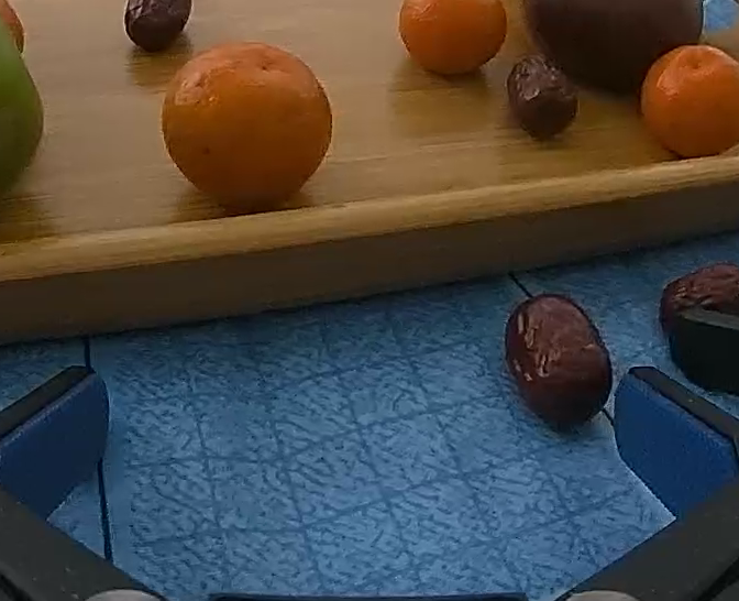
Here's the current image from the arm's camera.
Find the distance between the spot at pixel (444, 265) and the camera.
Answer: 19.8 centimeters or so.
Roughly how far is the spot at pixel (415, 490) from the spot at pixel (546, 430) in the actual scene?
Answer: Around 3.4 centimeters, point to point.
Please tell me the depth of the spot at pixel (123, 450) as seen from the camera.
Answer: Estimated at 16.1 centimeters.
